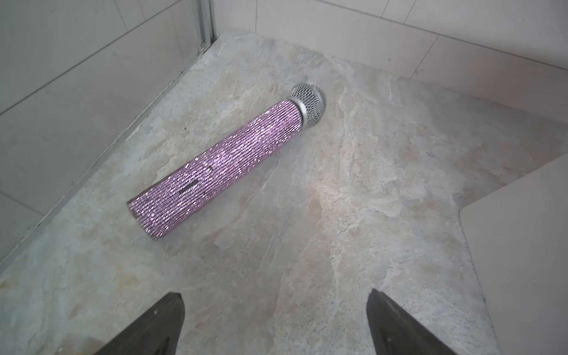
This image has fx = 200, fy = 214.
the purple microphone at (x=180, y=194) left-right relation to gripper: left
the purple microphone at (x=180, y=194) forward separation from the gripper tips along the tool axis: 0.076 m
